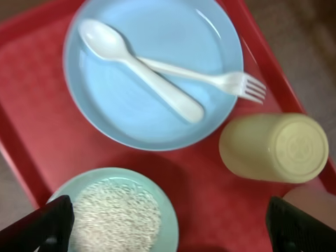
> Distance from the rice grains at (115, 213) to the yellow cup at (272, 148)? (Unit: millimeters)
161
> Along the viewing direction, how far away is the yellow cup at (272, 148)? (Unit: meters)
0.176
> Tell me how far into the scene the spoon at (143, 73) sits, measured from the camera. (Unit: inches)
9.5
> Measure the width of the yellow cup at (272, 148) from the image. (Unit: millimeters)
57
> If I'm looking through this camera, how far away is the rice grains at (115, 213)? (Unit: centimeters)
22.9
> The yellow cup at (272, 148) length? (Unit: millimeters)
100
